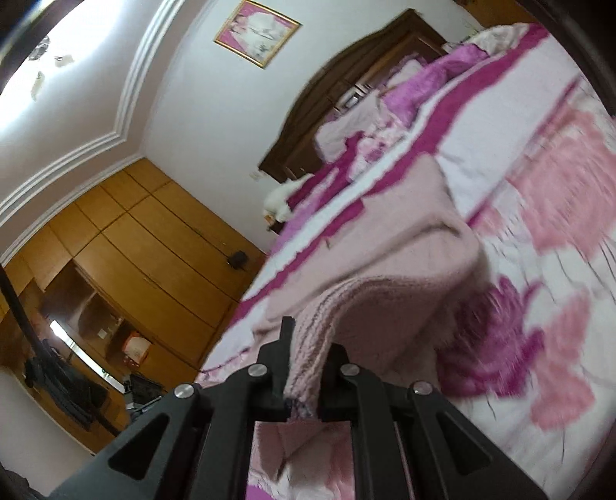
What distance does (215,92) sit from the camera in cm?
177.2

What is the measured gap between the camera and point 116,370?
61.92 inches

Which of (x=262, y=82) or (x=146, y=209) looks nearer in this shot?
(x=262, y=82)

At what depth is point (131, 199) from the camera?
2.076 meters

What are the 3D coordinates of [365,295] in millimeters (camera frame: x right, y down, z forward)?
(31, 15, 103)

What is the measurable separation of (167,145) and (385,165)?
2743 millimetres

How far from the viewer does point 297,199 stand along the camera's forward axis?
1.826 meters

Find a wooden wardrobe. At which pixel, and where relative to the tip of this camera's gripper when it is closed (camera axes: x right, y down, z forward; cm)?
[153,239], offset (-146.3, -26.9, 194.4)

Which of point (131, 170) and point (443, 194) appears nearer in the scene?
point (443, 194)

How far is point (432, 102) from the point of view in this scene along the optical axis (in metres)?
0.422

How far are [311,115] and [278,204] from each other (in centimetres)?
85.1

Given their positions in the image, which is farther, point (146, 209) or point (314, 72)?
point (146, 209)

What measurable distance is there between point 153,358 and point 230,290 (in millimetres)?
1064

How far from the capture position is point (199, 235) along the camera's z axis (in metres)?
2.448

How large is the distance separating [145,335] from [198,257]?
38.67 inches

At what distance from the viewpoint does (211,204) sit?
2690 mm

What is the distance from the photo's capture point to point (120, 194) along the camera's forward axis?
2.001 m

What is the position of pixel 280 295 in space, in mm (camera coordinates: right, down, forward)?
(-42, 84, 578)
